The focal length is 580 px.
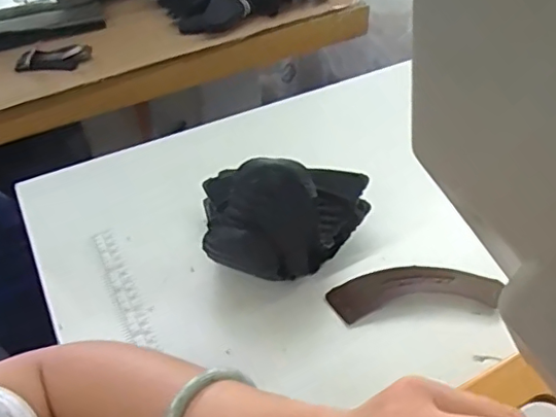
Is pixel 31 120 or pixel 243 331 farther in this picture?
pixel 31 120

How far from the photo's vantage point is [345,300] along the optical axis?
0.48 metres

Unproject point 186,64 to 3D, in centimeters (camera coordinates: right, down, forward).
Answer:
(-11.7, -18.4, 75.2)

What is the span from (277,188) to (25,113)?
0.41m

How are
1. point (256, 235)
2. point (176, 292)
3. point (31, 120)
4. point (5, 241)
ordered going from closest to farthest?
point (256, 235)
point (176, 292)
point (31, 120)
point (5, 241)

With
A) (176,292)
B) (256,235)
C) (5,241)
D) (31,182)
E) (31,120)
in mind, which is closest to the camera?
(256,235)

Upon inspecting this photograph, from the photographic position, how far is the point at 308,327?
46.7 centimetres

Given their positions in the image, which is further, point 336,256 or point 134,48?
point 134,48

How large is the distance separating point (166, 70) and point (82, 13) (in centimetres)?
16.7

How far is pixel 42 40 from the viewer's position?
0.76 m

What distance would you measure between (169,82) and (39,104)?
0.16 metres

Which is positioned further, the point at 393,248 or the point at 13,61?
the point at 13,61

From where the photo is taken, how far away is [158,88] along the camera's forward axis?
0.76 metres

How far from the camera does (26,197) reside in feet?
1.97

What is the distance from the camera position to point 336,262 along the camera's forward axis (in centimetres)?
50.4

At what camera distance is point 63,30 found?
2.535 feet

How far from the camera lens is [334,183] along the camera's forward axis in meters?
0.51

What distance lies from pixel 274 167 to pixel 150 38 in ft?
1.33

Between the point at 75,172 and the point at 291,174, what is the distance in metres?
0.28

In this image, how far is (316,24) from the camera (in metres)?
0.80

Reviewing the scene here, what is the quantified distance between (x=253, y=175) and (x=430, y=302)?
0.18 meters

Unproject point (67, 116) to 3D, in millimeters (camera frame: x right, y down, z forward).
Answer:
(-260, -113, 725)

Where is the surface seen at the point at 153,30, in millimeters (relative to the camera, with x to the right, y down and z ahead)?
(-163, -234, 773)
